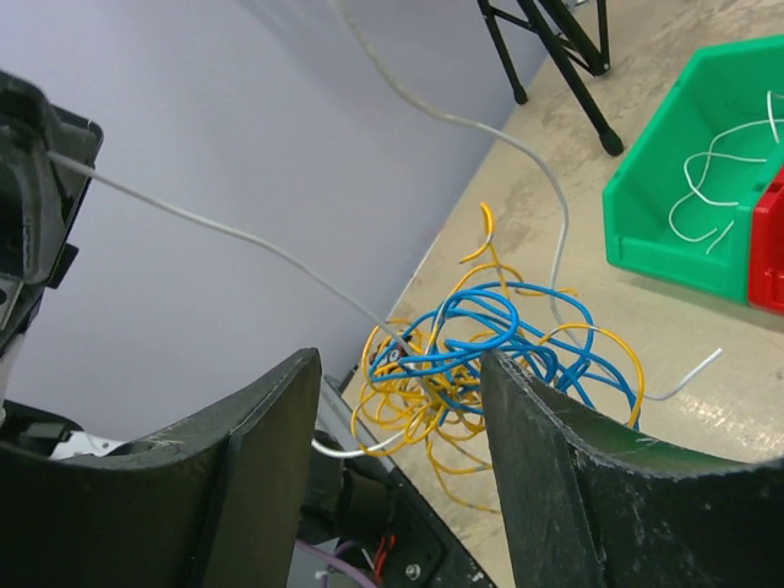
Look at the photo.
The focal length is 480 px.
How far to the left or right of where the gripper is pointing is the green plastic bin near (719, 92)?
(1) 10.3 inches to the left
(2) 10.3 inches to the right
2
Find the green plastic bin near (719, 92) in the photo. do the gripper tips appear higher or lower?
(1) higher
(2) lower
2
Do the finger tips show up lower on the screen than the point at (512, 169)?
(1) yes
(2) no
1
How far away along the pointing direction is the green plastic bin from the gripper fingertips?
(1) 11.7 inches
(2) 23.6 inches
1
